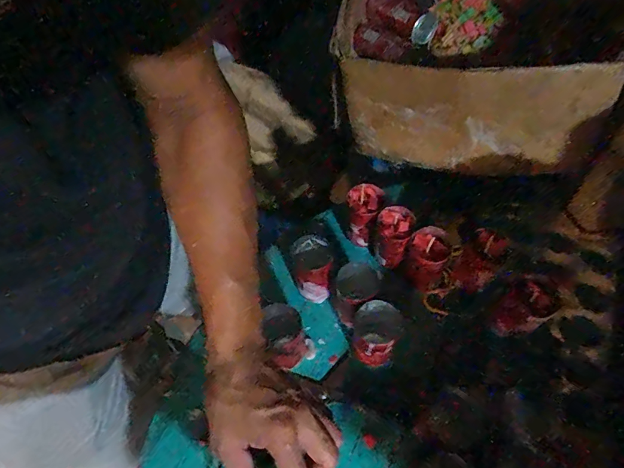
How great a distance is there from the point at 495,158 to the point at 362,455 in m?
0.434

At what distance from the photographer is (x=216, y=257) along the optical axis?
37.8 cm

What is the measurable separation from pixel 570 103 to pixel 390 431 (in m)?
0.441

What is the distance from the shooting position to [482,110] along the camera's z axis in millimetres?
527

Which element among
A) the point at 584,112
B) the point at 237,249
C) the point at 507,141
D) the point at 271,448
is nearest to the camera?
the point at 271,448

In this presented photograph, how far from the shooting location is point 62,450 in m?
0.521

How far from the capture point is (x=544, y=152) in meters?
0.528

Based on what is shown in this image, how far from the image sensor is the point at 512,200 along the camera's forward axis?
23.38 inches

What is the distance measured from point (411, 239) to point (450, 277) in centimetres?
7.6

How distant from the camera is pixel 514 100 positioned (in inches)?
19.55

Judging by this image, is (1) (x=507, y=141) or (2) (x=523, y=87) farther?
(1) (x=507, y=141)

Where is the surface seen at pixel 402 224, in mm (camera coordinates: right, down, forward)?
(121, -12, 529)

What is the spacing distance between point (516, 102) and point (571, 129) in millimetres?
74

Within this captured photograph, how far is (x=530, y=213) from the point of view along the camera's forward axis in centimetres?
58.6

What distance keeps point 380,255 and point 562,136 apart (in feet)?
0.918

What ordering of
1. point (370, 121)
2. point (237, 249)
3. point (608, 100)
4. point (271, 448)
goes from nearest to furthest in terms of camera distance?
1. point (271, 448)
2. point (237, 249)
3. point (608, 100)
4. point (370, 121)

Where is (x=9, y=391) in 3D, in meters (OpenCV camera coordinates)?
(-0.307, 0.161, 0.429)

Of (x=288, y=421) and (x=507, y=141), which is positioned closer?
(x=288, y=421)

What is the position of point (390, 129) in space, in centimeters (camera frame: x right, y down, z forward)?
(12.5, -16.5, 63.2)

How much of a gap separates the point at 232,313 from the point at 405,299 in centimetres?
29.3

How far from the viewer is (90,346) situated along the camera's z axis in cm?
46.1

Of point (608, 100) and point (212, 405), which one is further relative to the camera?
point (608, 100)

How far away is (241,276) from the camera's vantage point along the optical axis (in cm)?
37.5
